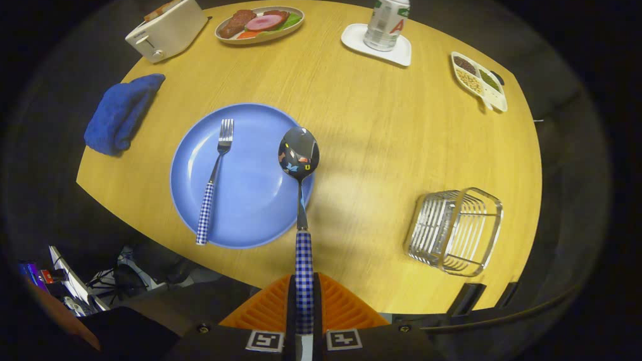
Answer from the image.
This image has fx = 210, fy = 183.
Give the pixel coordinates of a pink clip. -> This photo doesn't show any pink clip.
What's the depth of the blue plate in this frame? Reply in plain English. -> From the look of it, the blue plate is 0.260 m from the camera.
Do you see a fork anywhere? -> Yes
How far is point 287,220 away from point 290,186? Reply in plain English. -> The distance of point 287,220 from point 290,186 is about 0.051 m.
